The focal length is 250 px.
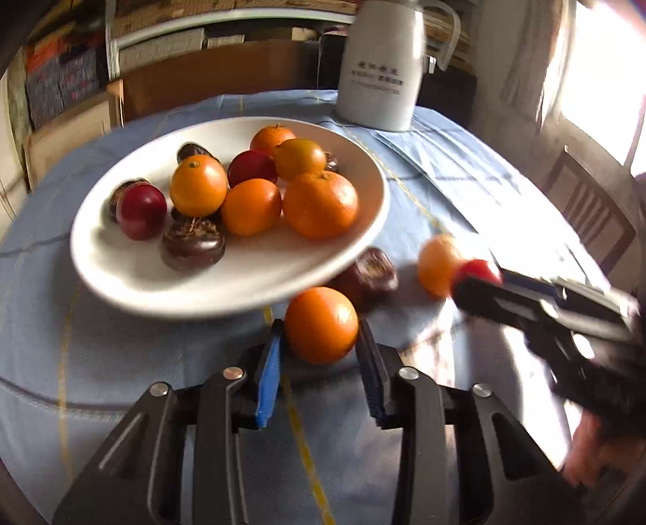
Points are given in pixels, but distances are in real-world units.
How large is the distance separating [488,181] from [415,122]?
0.723 feet

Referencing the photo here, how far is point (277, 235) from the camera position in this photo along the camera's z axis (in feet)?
0.534

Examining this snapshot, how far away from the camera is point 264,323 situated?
0.134 m

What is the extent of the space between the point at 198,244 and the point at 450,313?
16.2 centimetres

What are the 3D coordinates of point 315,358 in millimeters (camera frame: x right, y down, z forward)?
(-2, 42, 107)

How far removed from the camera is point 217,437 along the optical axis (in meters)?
0.049

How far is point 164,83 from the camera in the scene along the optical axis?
66.8cm

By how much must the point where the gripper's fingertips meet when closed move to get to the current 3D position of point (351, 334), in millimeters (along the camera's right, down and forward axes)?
(14, -4, -23)

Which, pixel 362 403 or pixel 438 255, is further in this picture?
pixel 438 255

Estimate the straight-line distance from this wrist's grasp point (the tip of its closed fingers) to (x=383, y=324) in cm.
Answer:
4.0

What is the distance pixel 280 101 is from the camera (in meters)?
0.413

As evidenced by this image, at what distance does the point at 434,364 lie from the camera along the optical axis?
0.126 meters

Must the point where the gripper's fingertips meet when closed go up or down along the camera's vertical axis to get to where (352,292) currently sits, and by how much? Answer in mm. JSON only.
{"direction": "up", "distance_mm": 20}

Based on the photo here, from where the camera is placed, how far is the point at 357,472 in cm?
8.6

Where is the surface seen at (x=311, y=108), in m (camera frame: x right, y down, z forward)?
(-0.015, -0.294, 0.396)

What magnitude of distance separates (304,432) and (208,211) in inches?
5.09

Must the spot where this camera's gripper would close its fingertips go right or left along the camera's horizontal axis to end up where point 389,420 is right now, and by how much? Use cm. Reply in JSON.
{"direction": "right", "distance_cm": 2.2}

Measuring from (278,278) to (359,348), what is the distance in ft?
0.198

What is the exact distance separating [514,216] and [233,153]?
349 millimetres

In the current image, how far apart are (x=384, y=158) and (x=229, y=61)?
95.4cm

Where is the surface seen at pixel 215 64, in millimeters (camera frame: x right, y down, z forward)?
(-431, -834, 706)

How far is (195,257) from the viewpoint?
124 mm

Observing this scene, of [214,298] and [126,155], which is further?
[126,155]

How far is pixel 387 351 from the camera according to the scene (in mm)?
91

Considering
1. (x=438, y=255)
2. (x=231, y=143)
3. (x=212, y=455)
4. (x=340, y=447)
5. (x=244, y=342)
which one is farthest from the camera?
(x=231, y=143)

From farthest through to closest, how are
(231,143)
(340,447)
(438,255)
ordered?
(231,143) > (438,255) > (340,447)

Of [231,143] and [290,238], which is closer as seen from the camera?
[290,238]
